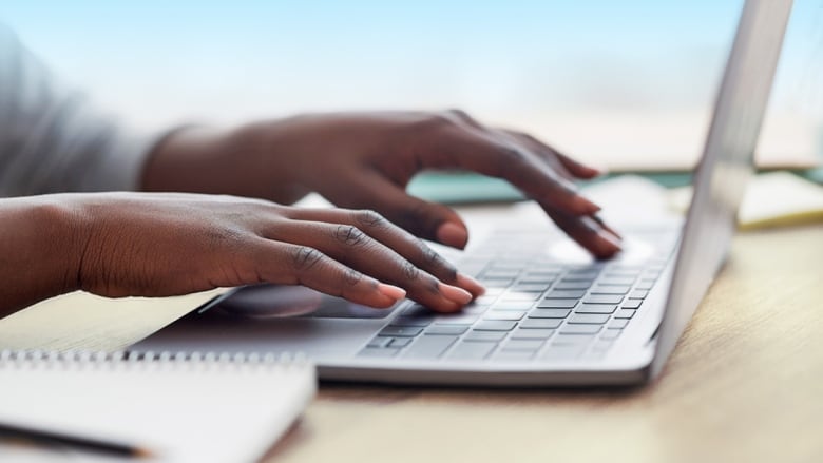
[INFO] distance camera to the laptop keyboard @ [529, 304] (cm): 67.7
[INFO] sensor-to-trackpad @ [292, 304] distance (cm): 68.7
